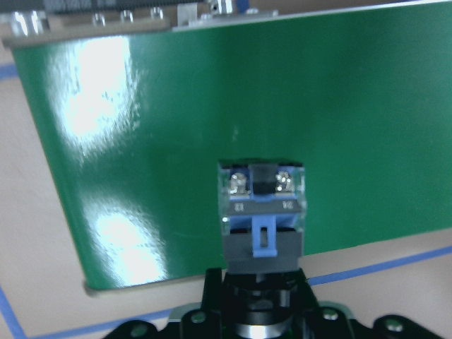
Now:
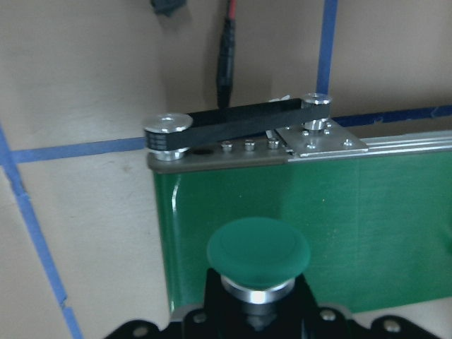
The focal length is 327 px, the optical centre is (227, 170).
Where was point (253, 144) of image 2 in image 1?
[131, 15]
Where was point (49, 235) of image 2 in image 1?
out of view
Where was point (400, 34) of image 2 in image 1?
out of view
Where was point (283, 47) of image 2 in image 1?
out of view
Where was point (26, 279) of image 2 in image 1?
out of view
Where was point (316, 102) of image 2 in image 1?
out of view
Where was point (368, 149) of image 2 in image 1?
[278, 13]
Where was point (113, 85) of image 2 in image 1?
out of view
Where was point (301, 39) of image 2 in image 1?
out of view
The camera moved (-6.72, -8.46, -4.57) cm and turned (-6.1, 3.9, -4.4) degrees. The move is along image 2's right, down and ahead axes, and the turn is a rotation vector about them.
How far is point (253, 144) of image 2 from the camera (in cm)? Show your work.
Match in image 1: (131, 15)
Lens distortion: small
Corrected for the turn = (131, 15) rotated by (6.1, -3.9, 4.4) degrees = (114, -43)
Shift in y = -43 - 144 = -187 px
Pixels from centre = -43 - 170 = -213 px
Depth = (focal length × move down - pixels from centre × move ahead) / shift = (327 × (-8.46) - (-213) × (-4.57)) / (-187) = (-2766.42 - 973.41) / (-187) = -3739.83 / (-187) = 20.0 cm
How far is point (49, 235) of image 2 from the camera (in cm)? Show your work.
Match in image 1: out of view, so can't triangulate
Depth ≈ 27.5 cm
